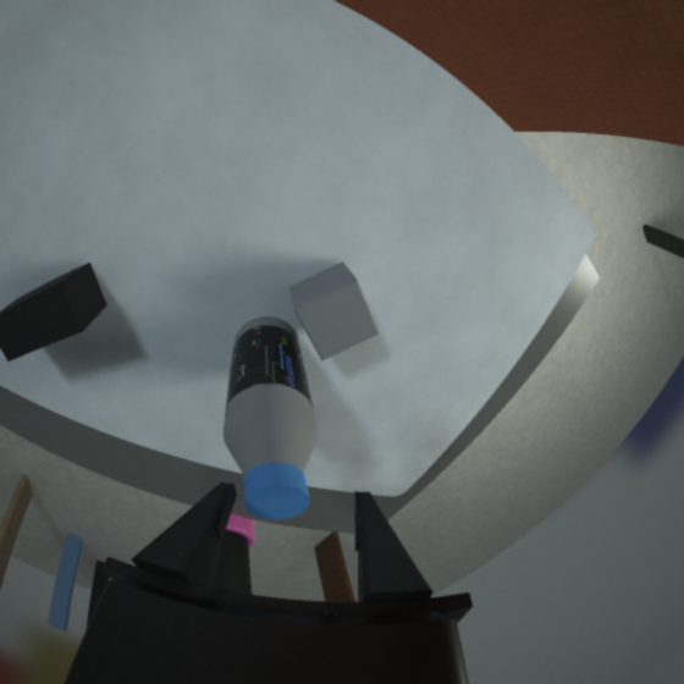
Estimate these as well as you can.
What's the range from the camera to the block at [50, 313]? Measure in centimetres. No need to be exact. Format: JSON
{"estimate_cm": 15}
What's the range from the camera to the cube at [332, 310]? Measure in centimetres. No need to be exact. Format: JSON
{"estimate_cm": 20}
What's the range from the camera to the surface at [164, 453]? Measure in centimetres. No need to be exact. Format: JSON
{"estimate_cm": 29}
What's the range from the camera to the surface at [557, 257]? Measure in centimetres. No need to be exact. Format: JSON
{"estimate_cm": 27}
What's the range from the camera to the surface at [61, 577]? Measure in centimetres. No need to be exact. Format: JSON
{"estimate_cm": 122}
